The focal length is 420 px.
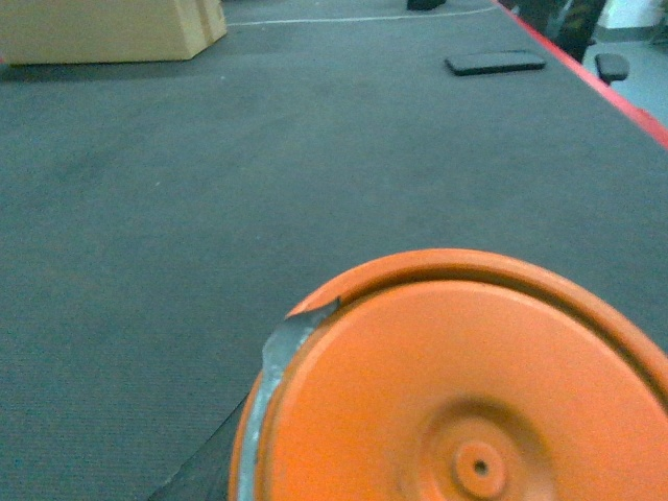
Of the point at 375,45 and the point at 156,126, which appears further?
the point at 375,45

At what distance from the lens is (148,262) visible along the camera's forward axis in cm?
39.1

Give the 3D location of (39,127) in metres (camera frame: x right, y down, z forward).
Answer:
(-0.491, -0.215, 0.678)

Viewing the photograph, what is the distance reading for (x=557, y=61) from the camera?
31.31 inches

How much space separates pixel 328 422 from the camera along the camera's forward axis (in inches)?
2.69

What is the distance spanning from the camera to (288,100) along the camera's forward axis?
0.706 metres

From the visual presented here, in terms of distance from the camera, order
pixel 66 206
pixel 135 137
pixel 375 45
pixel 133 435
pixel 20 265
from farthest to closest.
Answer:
pixel 375 45 → pixel 135 137 → pixel 66 206 → pixel 20 265 → pixel 133 435

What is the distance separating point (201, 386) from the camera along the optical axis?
0.285m

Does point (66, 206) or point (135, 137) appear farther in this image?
point (135, 137)

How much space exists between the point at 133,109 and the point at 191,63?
270mm

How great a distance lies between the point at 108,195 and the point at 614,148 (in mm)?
622

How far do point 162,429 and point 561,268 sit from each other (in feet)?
1.083

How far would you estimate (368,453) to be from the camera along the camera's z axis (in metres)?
0.066

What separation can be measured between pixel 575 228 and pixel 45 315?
47.9 centimetres

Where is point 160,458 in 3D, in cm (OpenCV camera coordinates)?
(-10.8, 11.9, 24.9)

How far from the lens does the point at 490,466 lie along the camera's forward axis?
6.3cm

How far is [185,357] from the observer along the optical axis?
304mm
